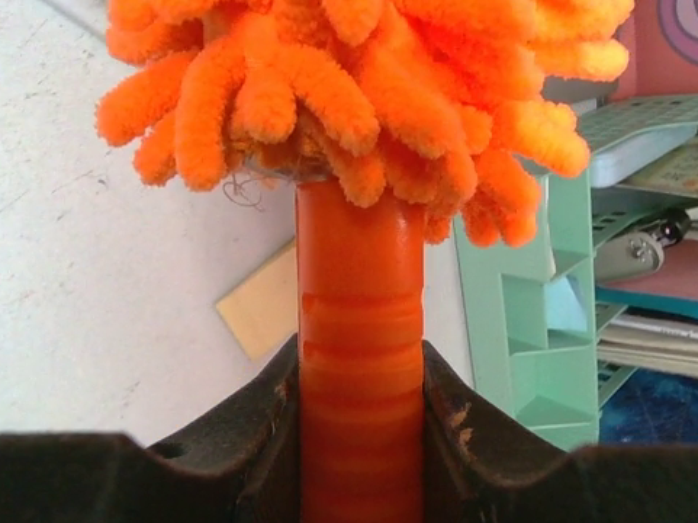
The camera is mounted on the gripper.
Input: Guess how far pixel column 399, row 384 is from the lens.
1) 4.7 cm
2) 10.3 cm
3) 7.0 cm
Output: 2) 10.3 cm
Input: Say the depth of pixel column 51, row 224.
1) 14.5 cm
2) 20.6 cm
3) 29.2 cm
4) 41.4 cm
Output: 3) 29.2 cm
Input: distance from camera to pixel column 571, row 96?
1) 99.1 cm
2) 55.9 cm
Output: 2) 55.9 cm
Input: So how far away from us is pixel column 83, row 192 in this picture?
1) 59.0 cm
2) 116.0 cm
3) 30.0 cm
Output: 3) 30.0 cm
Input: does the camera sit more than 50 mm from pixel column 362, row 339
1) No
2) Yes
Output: 2) Yes
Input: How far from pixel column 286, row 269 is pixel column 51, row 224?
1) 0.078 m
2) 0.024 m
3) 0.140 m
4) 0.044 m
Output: 3) 0.140 m
